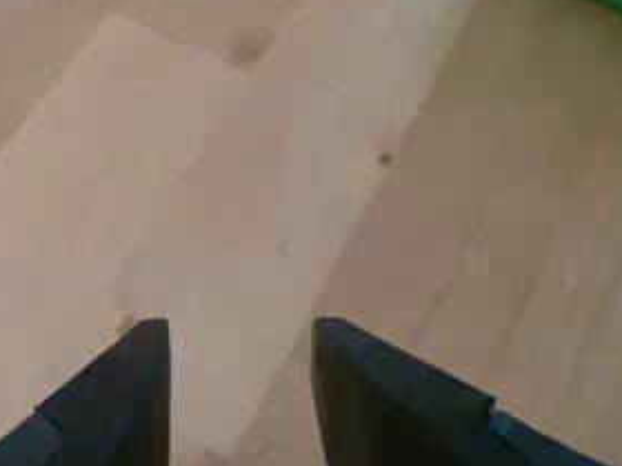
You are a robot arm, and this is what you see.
### Camera-to-point (598, 167) range? In millimeters, please. Roughly is fine.
220 mm

### How far is point (156, 411) from me, looking through this camera? In millimeters, please. Roughly is fine.
84 mm

### Tell me if point (587, 129) is nearer to the camera than 600 mm.
Yes

### Between point (598, 167) and point (156, 411), how far is it? In millimeters, please. Roughly is fine.
172 mm

### Guess how far point (247, 214) is from the lens. In millimeters, please. Roughly is fine.
193 mm

### Compute the depth of point (523, 154) in camera coordinates. In millimeters, please. Roughly is fine.
217 mm

